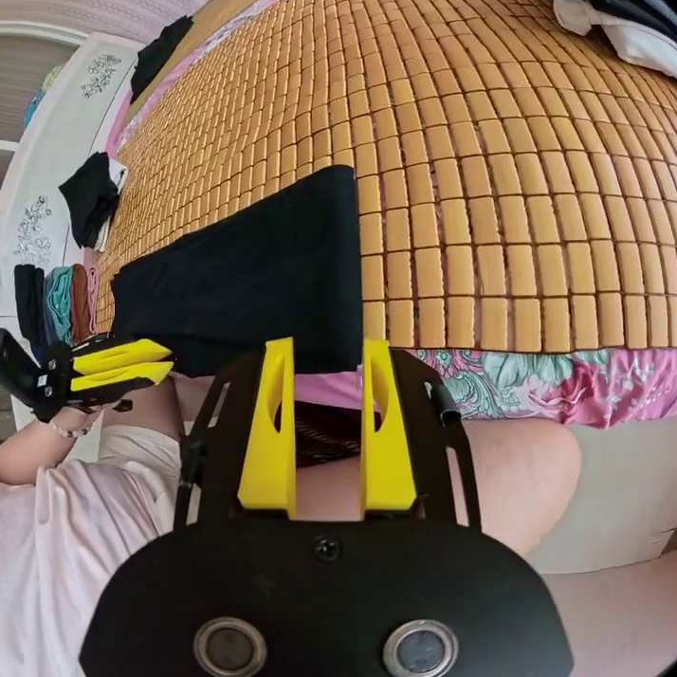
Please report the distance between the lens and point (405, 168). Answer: Estimated at 21.8 centimetres.
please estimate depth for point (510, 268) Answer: 17.7 centimetres or so.
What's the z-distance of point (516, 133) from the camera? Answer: 16.4 centimetres or so.
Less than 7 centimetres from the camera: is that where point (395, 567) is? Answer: yes
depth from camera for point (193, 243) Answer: Depth: 33.0 centimetres.
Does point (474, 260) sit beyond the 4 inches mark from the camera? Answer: yes
